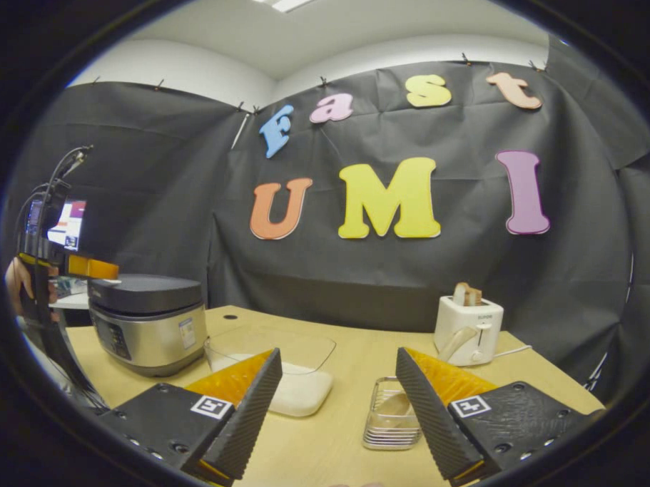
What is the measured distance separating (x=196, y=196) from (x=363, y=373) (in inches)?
50.17

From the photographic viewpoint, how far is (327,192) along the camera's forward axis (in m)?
0.921

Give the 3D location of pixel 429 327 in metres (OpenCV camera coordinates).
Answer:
(0.335, 0.299, 0.655)

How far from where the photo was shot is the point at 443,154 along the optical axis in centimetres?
68.1

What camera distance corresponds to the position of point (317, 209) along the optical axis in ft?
3.057

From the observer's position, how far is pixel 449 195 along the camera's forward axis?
658 mm

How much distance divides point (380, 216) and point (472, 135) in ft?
1.611

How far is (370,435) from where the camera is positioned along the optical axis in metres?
0.182

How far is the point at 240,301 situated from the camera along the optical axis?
1.095 meters

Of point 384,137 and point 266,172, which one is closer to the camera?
point 384,137

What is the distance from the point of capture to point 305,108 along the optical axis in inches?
43.87

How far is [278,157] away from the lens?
1.134 meters

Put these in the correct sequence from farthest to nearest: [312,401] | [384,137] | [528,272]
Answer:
[384,137], [528,272], [312,401]

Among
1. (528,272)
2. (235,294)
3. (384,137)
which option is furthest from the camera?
(235,294)

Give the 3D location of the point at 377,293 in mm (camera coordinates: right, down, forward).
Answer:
(175, 183, 743)

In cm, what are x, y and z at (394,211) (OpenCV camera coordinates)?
(23.1, -12.6, 75.3)

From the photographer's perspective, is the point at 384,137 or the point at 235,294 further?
the point at 235,294

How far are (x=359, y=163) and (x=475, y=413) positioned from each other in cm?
91.4

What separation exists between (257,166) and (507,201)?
1.185 m

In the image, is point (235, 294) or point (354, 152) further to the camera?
point (235, 294)

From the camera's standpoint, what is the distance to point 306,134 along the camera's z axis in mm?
1063

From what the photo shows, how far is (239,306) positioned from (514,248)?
1.199 m

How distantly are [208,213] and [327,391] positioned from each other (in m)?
1.254
